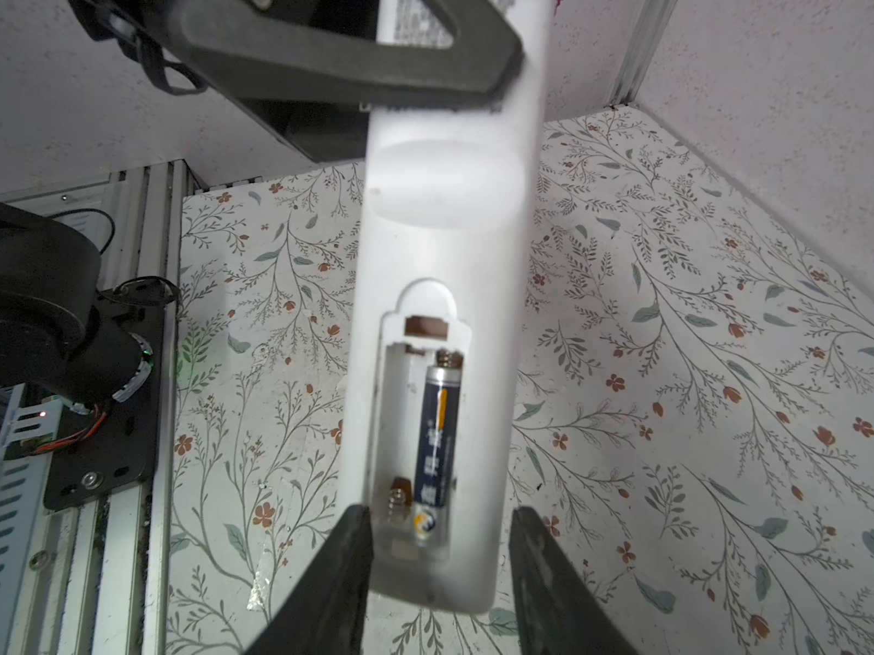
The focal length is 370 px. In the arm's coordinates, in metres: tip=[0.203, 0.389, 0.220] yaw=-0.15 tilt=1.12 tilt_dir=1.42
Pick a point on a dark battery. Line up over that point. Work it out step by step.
Dark battery: pixel (438, 421)
Spot straight below the gripper: (436, 527)
Offset right in the picture ≈ 0.001 m
Offset up in the picture ≈ 0.020 m
Picture right, in the arm's axes = (cos(yaw), sin(yaw)) = (cos(-0.15), sin(-0.15)) = (0.989, -0.149)
Picture up, in the arm's axes = (-sin(yaw), cos(yaw)) = (0.149, 0.989)
Move = offset right * picture right + offset up * picture up = 0.001 * (0.989, -0.149) + 0.020 * (0.149, 0.989) = (0.004, 0.020) m
New position = tip + move = (0.203, 0.389) + (0.004, 0.020) = (0.207, 0.409) m
Distance to move = sqrt(0.004^2 + 0.020^2) = 0.02040 m
Lined up before the move (within 0.02 m)? 0.02040 >= 0.02, so no
